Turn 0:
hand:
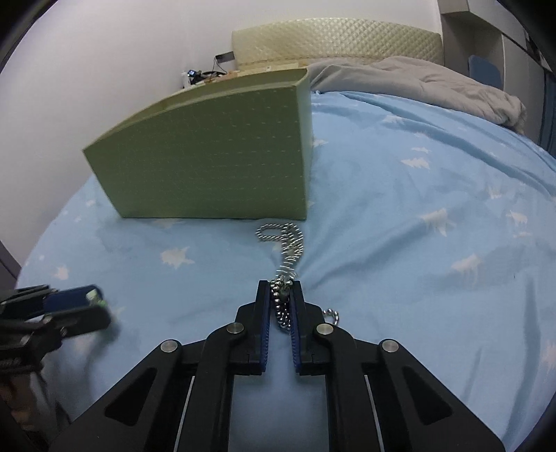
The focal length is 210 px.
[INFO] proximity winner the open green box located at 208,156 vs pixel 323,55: the open green box located at 208,156
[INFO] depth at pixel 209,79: 1.320 metres
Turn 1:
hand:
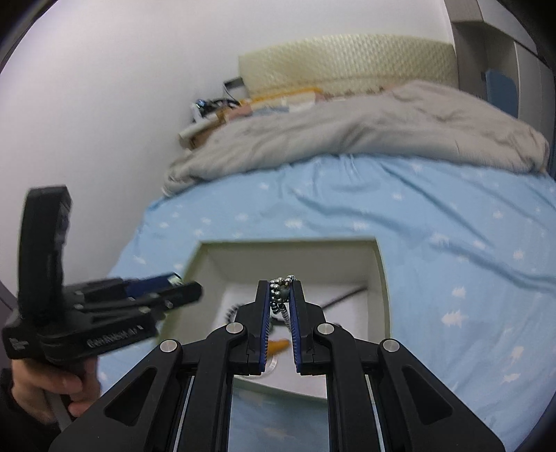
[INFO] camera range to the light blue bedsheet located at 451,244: 0.283 metres
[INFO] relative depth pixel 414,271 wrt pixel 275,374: 0.045 metres
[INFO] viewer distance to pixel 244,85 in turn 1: 1.475 metres
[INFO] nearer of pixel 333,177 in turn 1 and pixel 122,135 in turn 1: pixel 333,177 in turn 1
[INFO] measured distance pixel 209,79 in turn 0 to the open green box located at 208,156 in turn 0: 1.706 metres
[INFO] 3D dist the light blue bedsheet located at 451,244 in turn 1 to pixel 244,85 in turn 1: 1.813 metres
